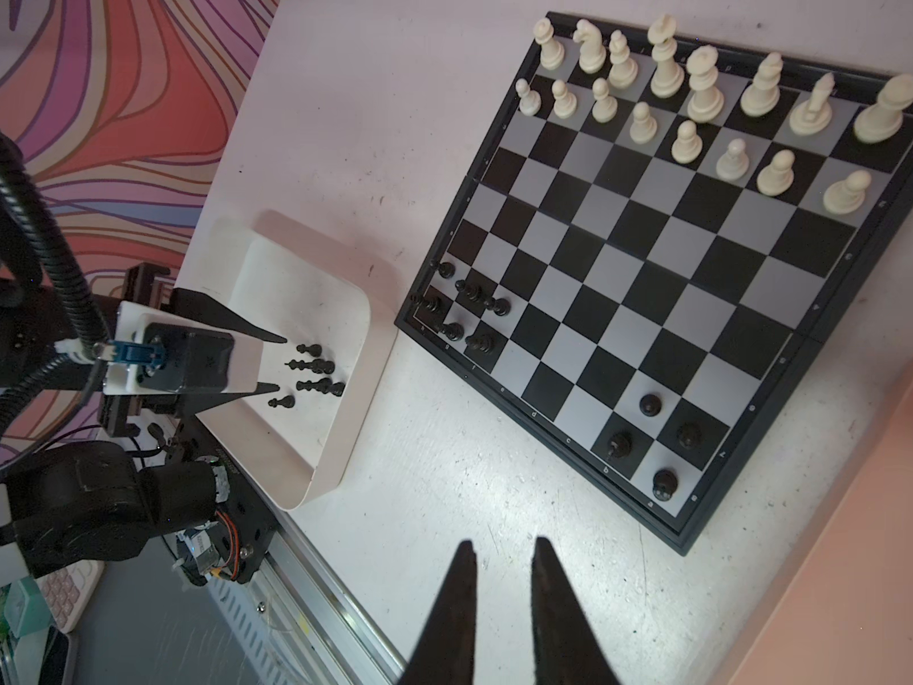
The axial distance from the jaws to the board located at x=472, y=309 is 20 centimetres.
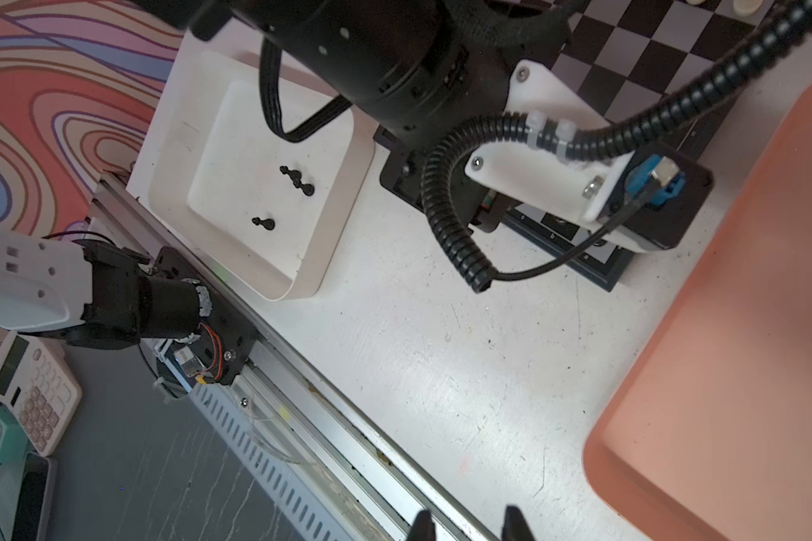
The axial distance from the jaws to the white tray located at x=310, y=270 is 29 centimetres.
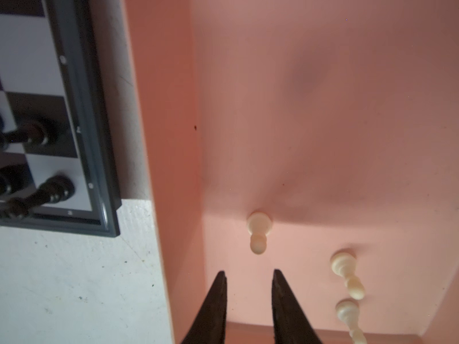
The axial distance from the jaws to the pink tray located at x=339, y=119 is 4 centimetres.
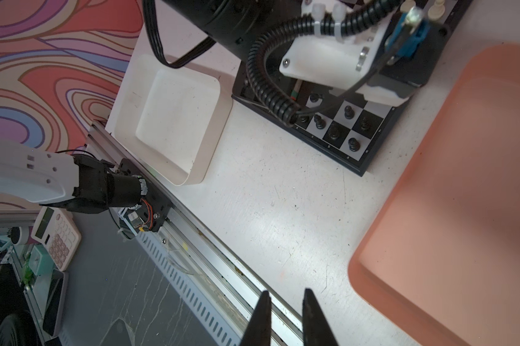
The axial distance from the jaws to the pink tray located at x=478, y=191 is 13 centimetres.
